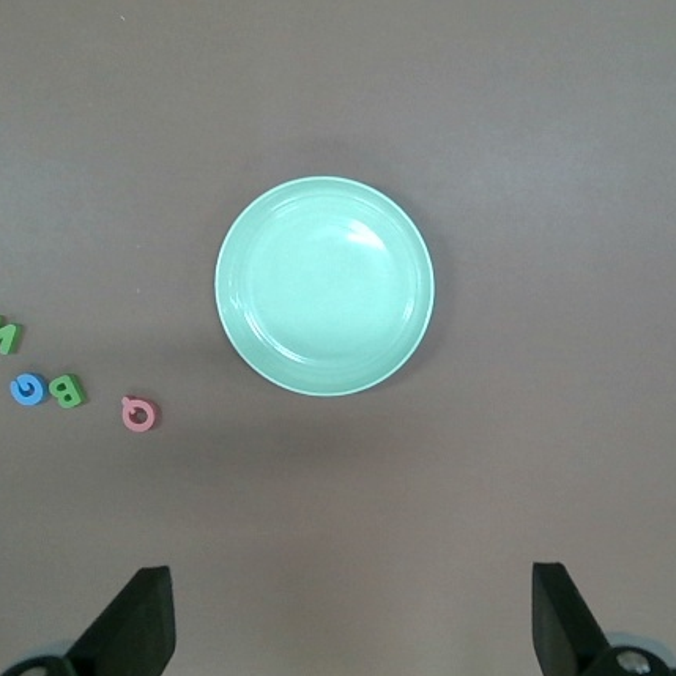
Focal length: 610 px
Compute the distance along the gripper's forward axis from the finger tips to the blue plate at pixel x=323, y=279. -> 41.9 centimetres
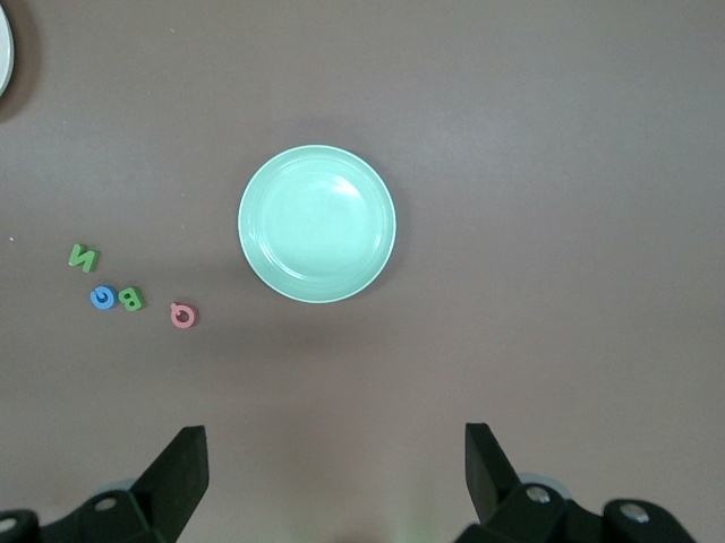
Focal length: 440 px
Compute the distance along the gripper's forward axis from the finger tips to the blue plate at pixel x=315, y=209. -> 41.8 centimetres
